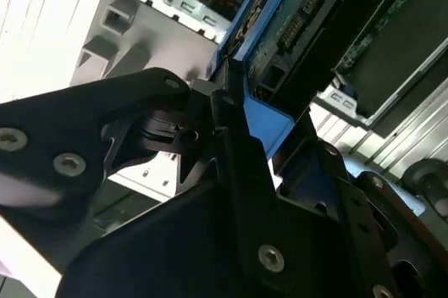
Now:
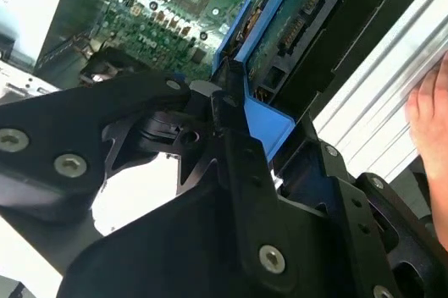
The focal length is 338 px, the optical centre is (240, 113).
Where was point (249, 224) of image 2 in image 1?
on the gripper
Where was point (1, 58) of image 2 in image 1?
out of view
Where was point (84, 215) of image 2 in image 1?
on the gripper
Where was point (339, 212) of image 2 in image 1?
on the gripper
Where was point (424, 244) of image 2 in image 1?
on the gripper
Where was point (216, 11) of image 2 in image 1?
out of view
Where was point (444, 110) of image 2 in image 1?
out of view
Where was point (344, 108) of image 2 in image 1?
out of view
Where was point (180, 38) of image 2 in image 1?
out of view
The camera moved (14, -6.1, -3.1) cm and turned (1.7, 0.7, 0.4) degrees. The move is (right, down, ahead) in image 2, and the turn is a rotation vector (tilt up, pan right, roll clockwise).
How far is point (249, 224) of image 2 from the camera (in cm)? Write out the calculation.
In image 1: it moves with the camera, so can't triangulate
Depth ≈ 6.8 cm
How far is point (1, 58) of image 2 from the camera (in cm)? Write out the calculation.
In image 1: out of view, so can't triangulate
Depth ≈ 30.9 cm
